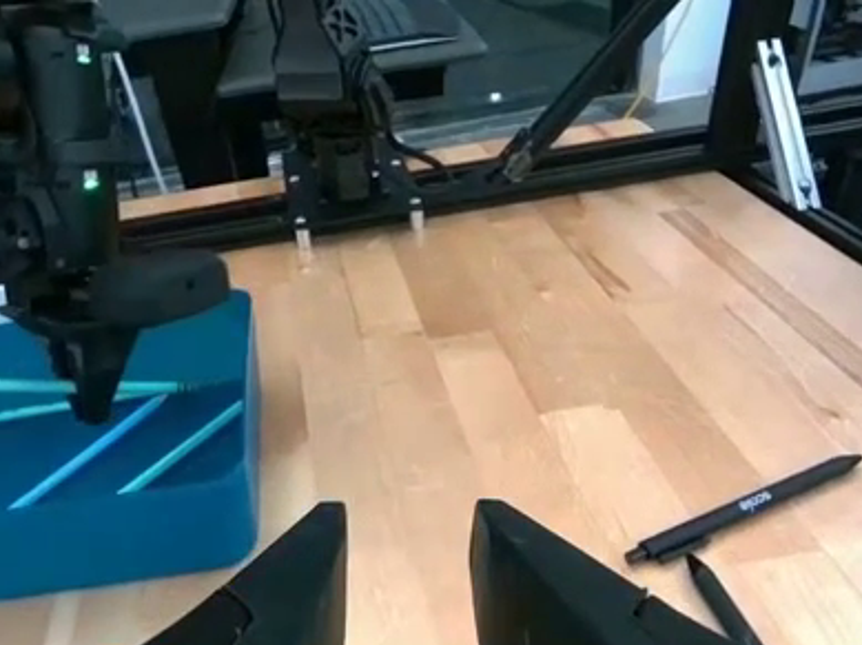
Q: Q: fingertip offset to the black pen near (683, 539) in gripper frame?
A: Shift 15.3 cm right, 12.2 cm down and 20.5 cm forward.
Q: Does the teal pencil near (156, 468) appear on the right-hand side relative to the gripper?
A: no
Q: If the hand keeps moving straight where it points, how far until the fingertips are level with the teal pencil near (156, 468)?
A: Around 29.7 cm forward.
